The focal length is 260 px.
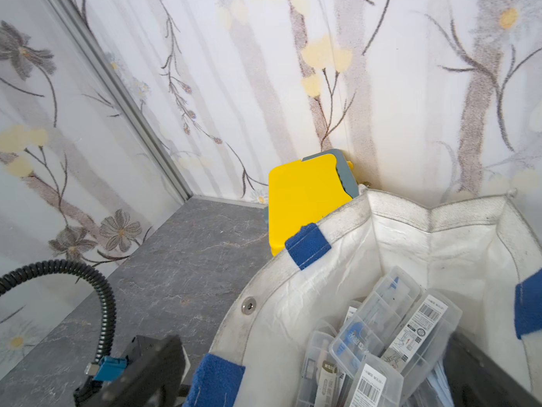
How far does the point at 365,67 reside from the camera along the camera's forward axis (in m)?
0.408

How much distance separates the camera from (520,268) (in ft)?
0.577

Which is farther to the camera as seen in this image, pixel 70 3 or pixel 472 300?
pixel 70 3

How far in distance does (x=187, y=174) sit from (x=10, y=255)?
1.392 ft

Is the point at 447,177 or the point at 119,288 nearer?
the point at 447,177

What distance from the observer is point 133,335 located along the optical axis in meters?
0.575

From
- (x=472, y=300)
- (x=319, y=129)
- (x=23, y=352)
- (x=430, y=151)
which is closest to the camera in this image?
(x=472, y=300)

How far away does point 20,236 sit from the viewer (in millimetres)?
670

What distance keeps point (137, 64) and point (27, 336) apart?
64.9 centimetres

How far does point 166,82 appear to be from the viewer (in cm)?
67.0

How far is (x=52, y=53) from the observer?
0.666 meters

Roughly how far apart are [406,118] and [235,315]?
0.391m

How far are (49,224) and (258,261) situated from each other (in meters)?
0.509

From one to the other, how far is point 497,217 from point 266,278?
0.216 metres

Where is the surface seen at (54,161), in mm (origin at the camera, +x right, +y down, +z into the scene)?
(-499, -92, 695)

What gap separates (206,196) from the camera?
0.918 m

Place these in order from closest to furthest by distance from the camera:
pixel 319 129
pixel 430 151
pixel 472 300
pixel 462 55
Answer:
1. pixel 472 300
2. pixel 462 55
3. pixel 430 151
4. pixel 319 129

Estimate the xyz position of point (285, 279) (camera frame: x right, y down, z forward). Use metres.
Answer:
(0.016, 0.071, 0.265)

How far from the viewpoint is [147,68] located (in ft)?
2.206

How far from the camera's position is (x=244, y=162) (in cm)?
70.8

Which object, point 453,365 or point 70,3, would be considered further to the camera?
point 70,3

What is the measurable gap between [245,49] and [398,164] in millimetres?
353

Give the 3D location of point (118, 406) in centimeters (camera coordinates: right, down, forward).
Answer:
(-3.9, 5.0, 7.6)
